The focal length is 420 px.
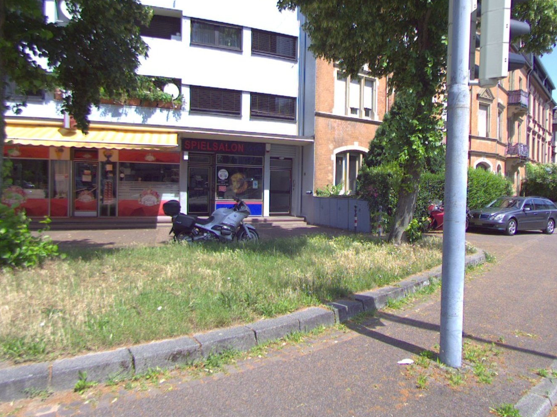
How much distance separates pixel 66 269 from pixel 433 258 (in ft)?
19.6

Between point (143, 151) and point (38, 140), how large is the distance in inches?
154

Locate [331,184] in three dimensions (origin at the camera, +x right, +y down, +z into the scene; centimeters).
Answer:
(229, -100, 1788)

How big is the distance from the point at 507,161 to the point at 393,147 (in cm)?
2180

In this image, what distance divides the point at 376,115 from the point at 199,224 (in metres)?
12.3

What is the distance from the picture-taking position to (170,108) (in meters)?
16.6

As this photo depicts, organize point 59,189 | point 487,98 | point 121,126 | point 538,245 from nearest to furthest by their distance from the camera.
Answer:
point 538,245
point 121,126
point 59,189
point 487,98

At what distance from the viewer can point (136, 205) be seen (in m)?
16.6

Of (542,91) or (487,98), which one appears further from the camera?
(542,91)

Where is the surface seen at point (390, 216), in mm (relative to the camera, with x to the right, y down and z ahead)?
(2642, 182, 9733)

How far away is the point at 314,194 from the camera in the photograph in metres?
17.8

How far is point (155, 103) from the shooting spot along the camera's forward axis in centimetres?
1653

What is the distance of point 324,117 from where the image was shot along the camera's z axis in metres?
17.9

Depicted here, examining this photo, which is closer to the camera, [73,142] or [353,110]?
[73,142]

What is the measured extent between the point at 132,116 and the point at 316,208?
318 inches

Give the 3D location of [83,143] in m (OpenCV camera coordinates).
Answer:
(-6.21, -2.00, 13.60)

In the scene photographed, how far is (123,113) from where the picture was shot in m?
16.2

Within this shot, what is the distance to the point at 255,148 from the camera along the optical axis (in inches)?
704

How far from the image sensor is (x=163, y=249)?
7830mm

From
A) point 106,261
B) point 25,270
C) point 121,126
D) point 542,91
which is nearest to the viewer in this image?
point 25,270

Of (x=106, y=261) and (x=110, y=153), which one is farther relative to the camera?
(x=110, y=153)

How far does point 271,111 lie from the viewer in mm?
18142

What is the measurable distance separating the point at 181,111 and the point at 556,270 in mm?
13725
